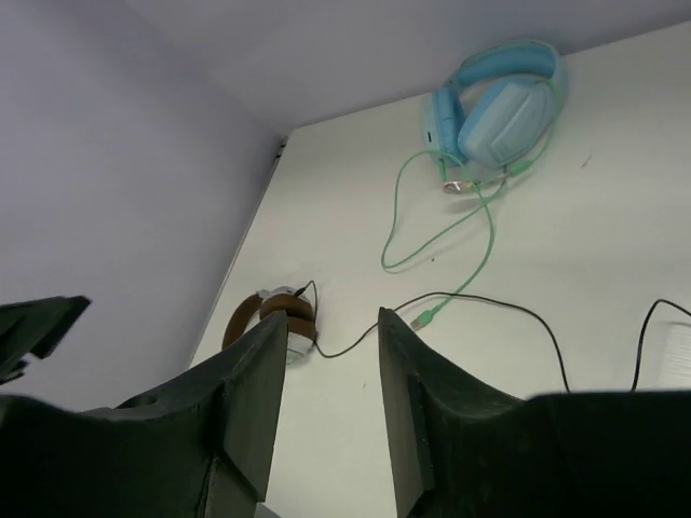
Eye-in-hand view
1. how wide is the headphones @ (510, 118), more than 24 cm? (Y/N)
N
